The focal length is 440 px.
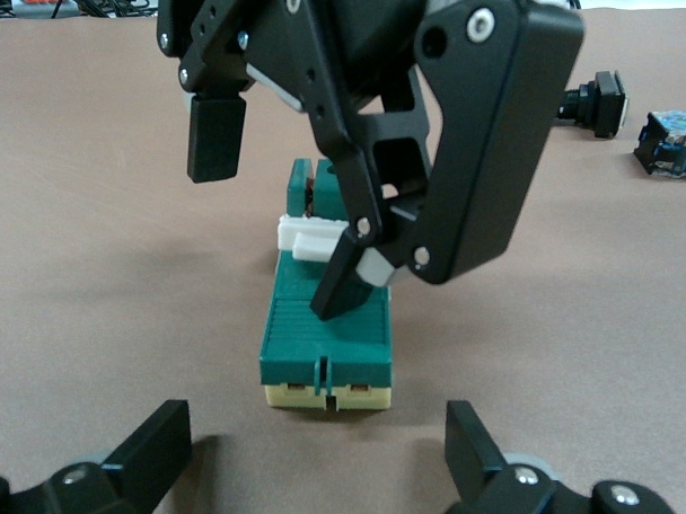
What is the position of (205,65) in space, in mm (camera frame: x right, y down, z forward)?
(-48, -67, 152)

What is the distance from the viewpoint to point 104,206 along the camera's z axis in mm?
262

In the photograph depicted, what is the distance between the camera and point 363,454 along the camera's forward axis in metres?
0.145

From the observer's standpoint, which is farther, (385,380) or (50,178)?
(50,178)

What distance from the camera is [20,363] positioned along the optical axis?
0.574ft

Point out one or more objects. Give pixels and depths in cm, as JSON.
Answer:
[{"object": "white lever", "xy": [308, 236], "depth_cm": 15.6}]

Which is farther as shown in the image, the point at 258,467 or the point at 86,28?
the point at 86,28

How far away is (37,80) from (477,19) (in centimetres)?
49.7

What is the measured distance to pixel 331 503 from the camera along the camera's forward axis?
0.437 ft

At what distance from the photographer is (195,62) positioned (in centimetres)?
15.4

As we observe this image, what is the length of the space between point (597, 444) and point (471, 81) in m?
0.129

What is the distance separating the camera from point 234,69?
0.158 metres

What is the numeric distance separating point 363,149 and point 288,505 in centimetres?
10.9

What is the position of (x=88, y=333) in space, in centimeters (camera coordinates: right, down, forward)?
(-11.0, 3.3, 18.7)

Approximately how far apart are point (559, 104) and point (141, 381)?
0.168 m

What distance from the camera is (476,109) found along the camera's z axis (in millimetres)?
94

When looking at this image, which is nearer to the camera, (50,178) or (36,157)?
(50,178)

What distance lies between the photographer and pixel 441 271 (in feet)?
0.359
